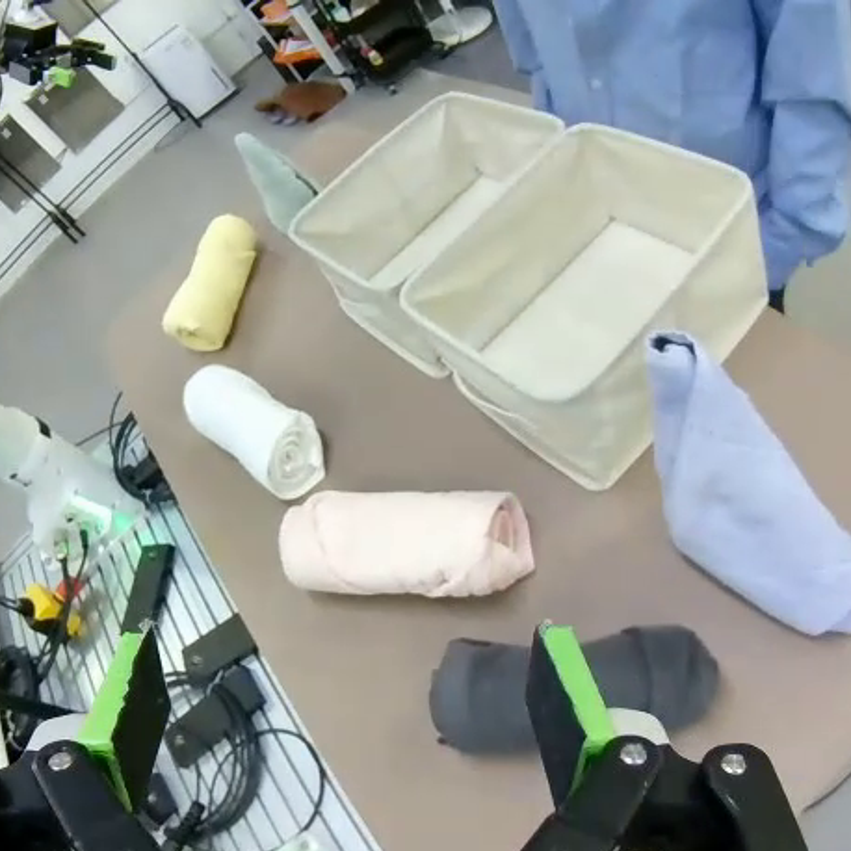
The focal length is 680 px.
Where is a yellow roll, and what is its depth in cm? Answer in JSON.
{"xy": [201, 314], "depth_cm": 89.4}
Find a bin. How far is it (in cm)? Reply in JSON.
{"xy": [625, 236], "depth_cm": 66.8}
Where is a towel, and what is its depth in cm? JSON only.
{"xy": [746, 515], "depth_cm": 39.9}
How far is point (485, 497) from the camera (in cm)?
55.0
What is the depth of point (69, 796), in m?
0.085
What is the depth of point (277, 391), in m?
0.837
